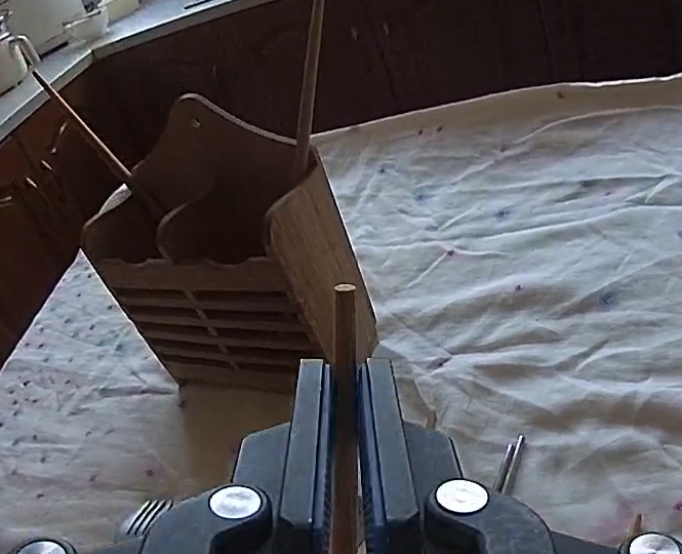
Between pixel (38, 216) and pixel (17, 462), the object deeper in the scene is pixel (38, 216).
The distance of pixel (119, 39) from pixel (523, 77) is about 0.961 metres.
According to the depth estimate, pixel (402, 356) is 0.398 metres from the camera.
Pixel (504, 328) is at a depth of 0.387 metres.
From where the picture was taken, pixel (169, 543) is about 0.073 metres away.
